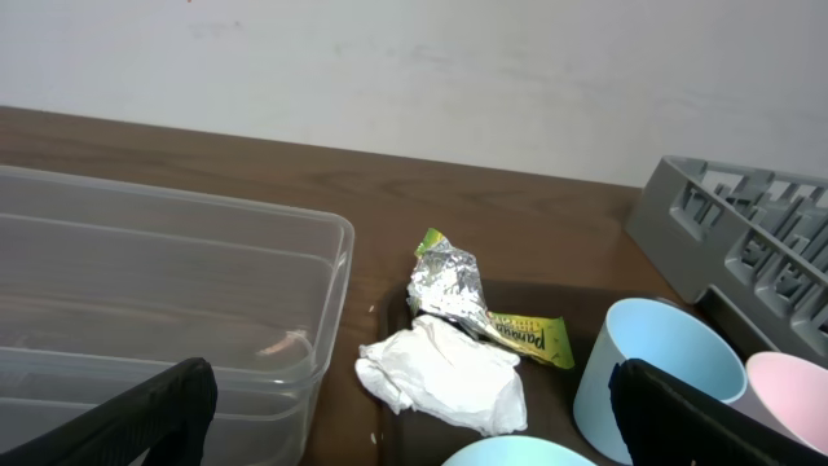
Which of the two, the blue cup at pixel (651, 332) or the white napkin at pixel (435, 373), is closer to the gripper's fingertips right now? The white napkin.
For a robot that picked up the black tray at pixel (421, 440), which way would it carry it to reach the blue cup at pixel (651, 332), left or right in the frame? Right.
To reach the blue cup at pixel (651, 332) in this image, which way should the black tray at pixel (421, 440) go vertically? Up.
